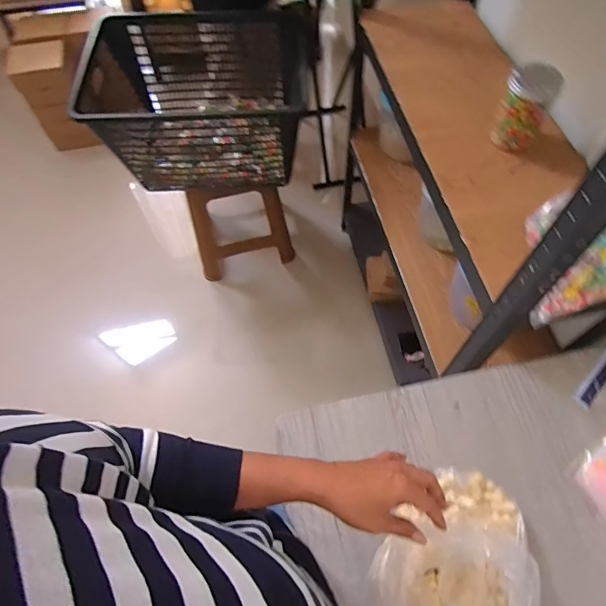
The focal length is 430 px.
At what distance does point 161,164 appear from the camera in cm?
124.3

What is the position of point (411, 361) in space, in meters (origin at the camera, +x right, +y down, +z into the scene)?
(0.370, 0.198, 1.415)

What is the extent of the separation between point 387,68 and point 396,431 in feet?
2.734

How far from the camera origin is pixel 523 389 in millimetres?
694

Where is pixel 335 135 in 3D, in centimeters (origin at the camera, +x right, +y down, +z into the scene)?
(17.8, -88.2, 223.3)

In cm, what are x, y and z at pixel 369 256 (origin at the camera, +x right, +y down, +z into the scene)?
(25.0, -17.4, 156.3)

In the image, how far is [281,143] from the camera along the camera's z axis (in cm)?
117.2

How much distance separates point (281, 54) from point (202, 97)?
13.33 inches

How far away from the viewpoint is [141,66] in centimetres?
138.2

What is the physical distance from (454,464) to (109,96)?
146.8 cm

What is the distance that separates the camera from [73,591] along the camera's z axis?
0.598 feet

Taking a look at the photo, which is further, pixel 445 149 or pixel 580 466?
pixel 445 149

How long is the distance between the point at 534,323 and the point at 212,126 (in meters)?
0.924

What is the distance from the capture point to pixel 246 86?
147.4cm

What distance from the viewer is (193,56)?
1397mm

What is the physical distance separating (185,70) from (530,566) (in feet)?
5.220

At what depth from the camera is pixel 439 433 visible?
0.676m

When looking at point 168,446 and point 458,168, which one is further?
point 458,168

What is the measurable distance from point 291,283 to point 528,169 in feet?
4.070

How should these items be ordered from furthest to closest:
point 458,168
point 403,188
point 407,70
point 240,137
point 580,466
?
point 403,188
point 240,137
point 407,70
point 458,168
point 580,466

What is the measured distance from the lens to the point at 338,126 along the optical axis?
2.193 meters

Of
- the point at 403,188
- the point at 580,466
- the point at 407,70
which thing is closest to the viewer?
the point at 580,466

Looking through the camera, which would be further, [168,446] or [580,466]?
[580,466]
